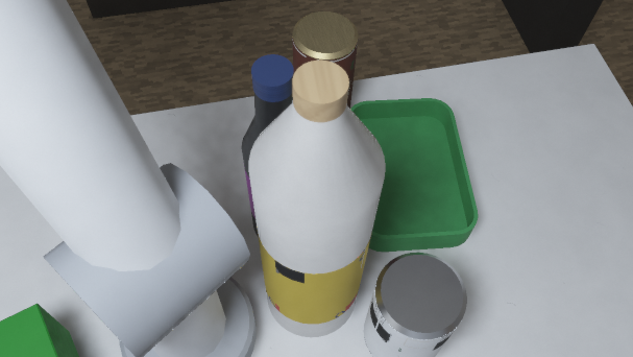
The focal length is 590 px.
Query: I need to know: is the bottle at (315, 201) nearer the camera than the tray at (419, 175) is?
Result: Yes.
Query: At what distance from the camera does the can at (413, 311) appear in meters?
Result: Roughly 0.46 m.
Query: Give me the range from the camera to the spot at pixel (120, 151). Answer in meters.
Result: Roughly 0.31 m.
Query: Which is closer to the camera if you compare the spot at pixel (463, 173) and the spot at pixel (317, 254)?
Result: The spot at pixel (317, 254).
